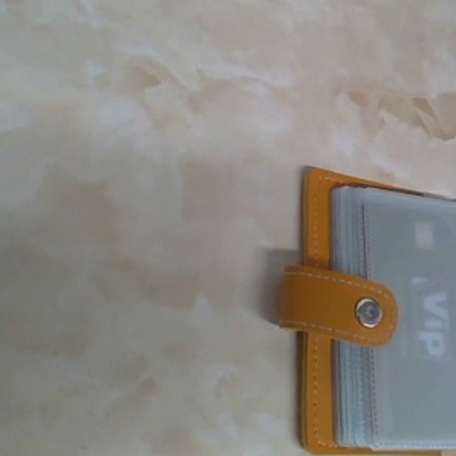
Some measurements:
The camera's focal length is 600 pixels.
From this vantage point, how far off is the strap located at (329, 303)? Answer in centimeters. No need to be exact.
Looks like 20 centimeters.
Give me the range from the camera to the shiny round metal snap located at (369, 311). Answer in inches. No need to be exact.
I'd say 8 inches.
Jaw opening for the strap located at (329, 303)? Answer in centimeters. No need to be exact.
It's about 2 centimeters across.
